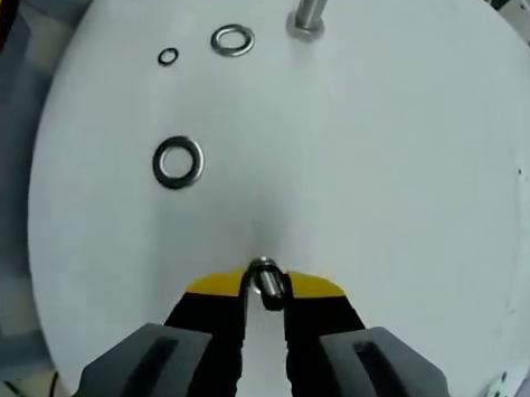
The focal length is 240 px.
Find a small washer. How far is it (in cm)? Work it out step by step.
Pixel: (178, 142)
Edges: (177, 136), (177, 188)
Size in the image = 188 - 136 = 52 px
Physical size ≈ 3.5 cm
Depth = focal length * physical size / size in the image = 240 * 3.5 / 52 = 16.2 cm
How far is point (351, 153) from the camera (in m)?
0.161
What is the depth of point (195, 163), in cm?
15.2
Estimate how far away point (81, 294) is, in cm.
13.1
